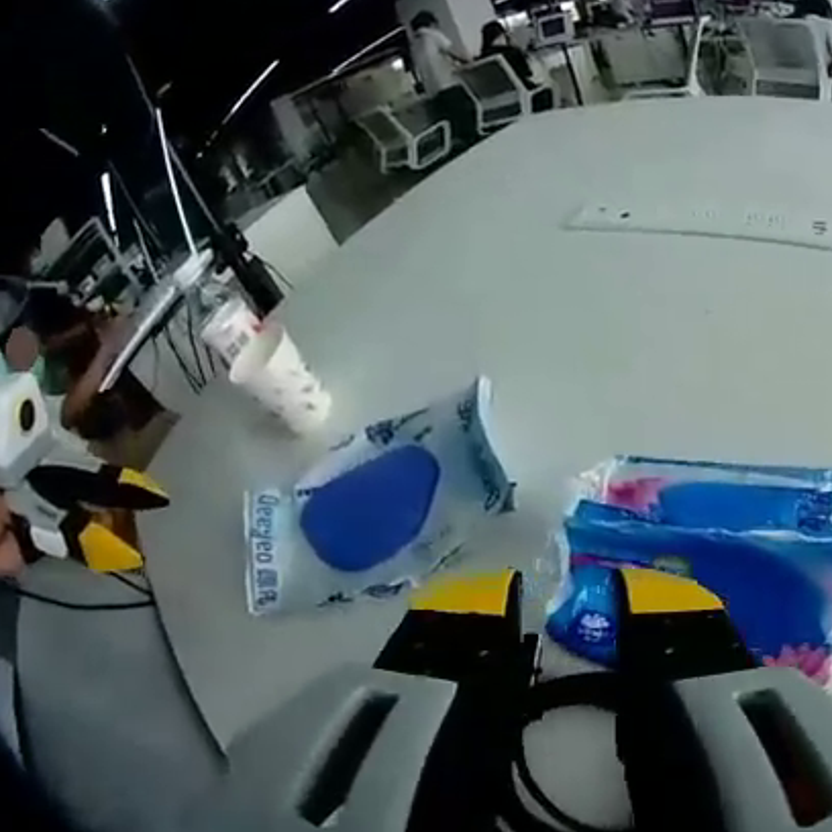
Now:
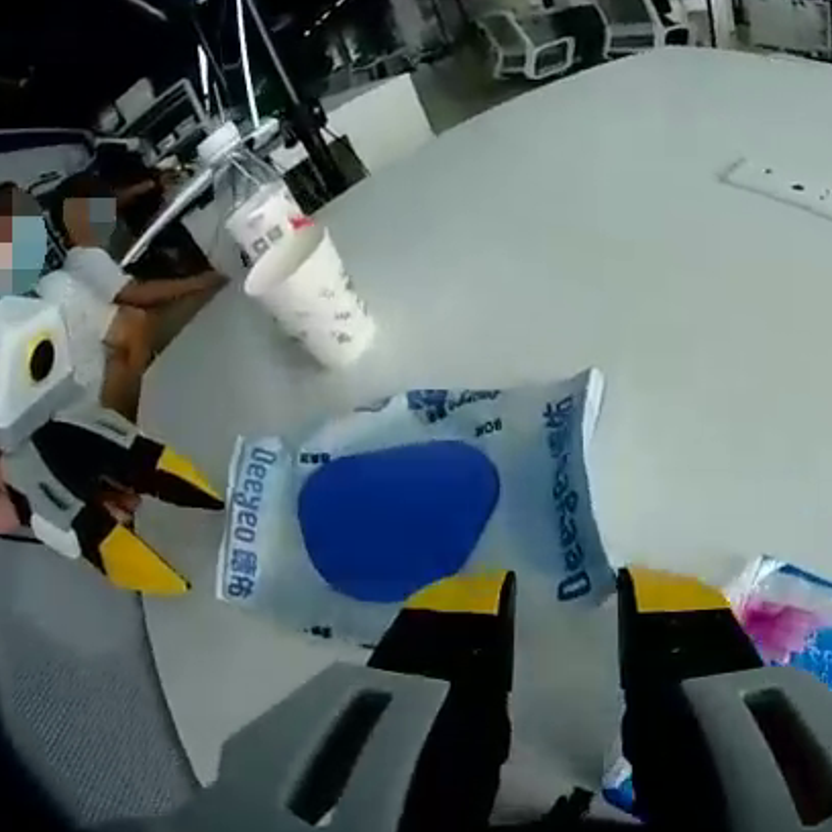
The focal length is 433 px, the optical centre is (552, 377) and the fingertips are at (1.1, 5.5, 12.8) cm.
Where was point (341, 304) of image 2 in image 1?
[304, 380]
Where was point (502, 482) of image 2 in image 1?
[439, 463]
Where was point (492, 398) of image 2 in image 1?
[423, 414]
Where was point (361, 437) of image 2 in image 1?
[338, 466]
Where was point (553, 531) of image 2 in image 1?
[477, 479]
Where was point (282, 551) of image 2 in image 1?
[296, 562]
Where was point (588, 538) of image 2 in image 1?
[497, 475]
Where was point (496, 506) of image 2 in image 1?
[438, 479]
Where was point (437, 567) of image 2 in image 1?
[404, 533]
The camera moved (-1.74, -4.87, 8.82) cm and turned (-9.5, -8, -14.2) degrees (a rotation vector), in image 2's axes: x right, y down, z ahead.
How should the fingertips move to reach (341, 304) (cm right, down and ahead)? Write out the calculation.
In image 1: (304, 380)
Lens distortion: too large to triangulate
Estimated depth ~ 23.4 cm
Right of the camera ~ -12.6 cm
Down from the camera ~ -4.3 cm
From the fingertips = (right, down, depth) - fingertips = (-12.6, -4.3, 23.4) - (1.1, 5.5, 12.8) = (-13.7, -9.8, 10.6) cm
Between the fingers? no
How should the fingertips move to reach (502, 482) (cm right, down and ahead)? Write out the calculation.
In image 1: (439, 463)
Lens distortion: small
Corrected for the turn = (439, 463) rotated by (9.5, 8, 14.2) degrees = (494, 368)
Shift in y = 368 - 482 = -114 px
Pixels from centre = 368 - 377 = -9 px
Depth = (focal length * move down - pixels from centre * move ahead) / shift = (433 * (-4.87) - (-9) * 8.82) / (-114) = (-2108.71 - (-79.38)) / (-114) = -2029.33 / (-114) = 17.8 cm
Right of the camera = (x - centre x) * depth / focal length = (502 - 552) * 17.8 / 433 = -2.1 cm
Down from the camera = (y - centre y) * depth / focal length = (482 - 377) * 17.8 / 433 = 4.3 cm
From the fingertips = (right, down, depth) - fingertips = (-2.1, 4.3, 17.8) - (1.1, 5.5, 12.8) = (-3.2, -1.2, 5.0) cm
Between the fingers? no
